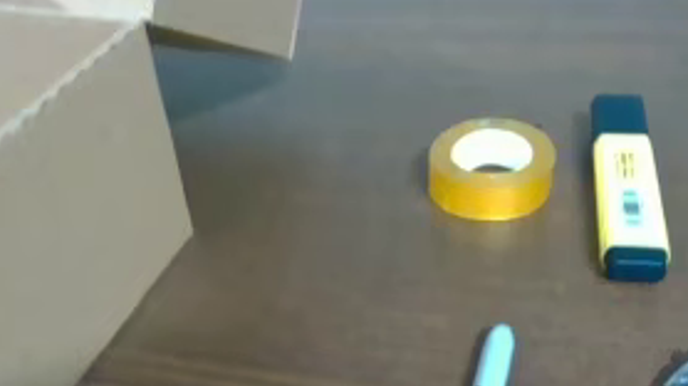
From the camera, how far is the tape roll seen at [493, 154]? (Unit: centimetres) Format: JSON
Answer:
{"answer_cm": 36.4}
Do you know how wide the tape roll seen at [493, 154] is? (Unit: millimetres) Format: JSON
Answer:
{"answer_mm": 53}
